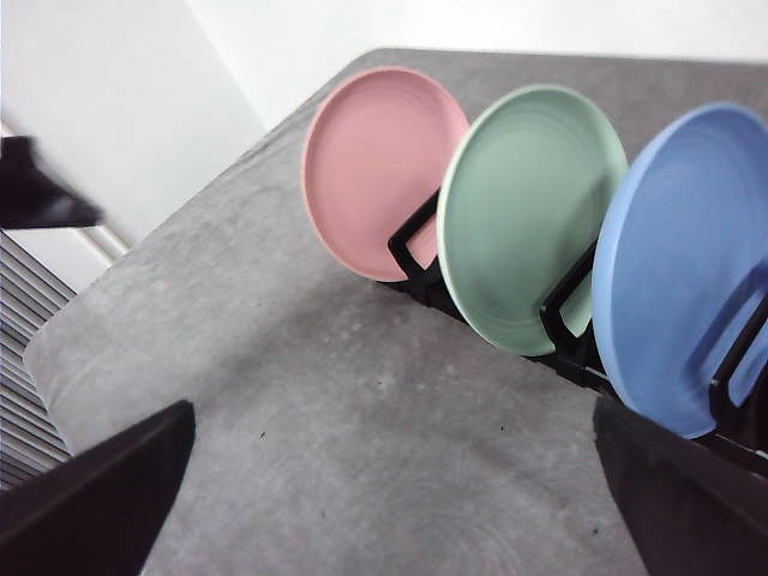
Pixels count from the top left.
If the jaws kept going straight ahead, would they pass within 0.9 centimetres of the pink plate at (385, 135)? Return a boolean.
false
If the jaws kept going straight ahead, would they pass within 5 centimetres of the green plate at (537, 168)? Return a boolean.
false
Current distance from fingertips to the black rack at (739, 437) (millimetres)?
311 millimetres
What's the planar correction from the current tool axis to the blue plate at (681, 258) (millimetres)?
right 183 millimetres and down 37 millimetres
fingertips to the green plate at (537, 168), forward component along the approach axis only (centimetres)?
31.9 centimetres
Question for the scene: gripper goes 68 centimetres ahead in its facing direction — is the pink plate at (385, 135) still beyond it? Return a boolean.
false
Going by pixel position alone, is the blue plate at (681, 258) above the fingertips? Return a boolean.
true
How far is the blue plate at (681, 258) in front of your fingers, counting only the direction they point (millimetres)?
227 millimetres
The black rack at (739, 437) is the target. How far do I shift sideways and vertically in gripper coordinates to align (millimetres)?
right 215 millimetres and down 138 millimetres
